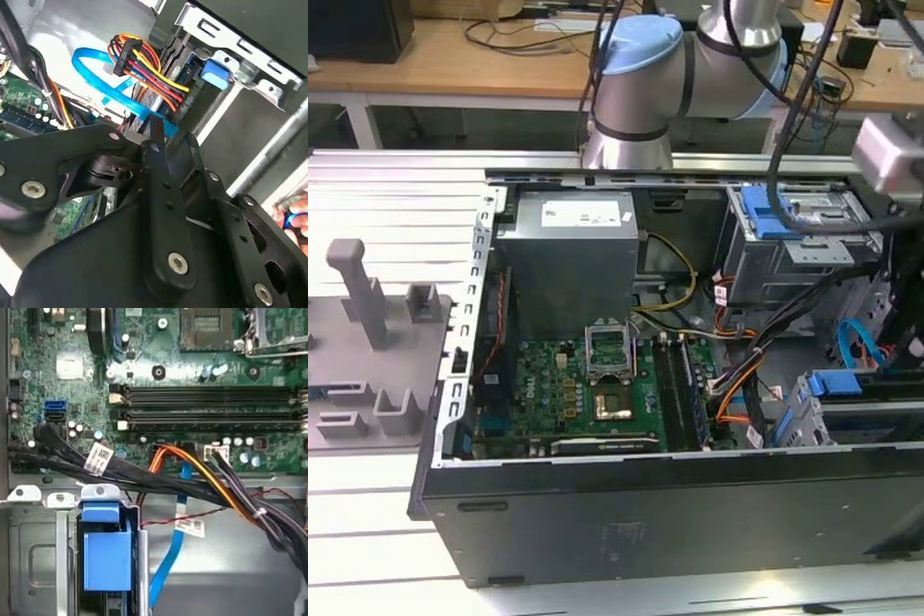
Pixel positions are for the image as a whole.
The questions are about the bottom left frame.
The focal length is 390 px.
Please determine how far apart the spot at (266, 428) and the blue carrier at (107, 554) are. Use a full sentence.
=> The segment joining the spot at (266, 428) and the blue carrier at (107, 554) has a length of 20 centimetres.
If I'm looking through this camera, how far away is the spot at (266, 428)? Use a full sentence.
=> From the lens, the spot at (266, 428) is about 32 centimetres away.
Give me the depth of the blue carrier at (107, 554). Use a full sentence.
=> The camera's distance to the blue carrier at (107, 554) comes out to 17 centimetres.
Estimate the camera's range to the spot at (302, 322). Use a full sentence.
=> Seen from the camera, the spot at (302, 322) lies at a depth of 34 centimetres.
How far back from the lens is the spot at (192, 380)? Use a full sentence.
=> Relative to the camera, the spot at (192, 380) sits at a depth of 33 centimetres.
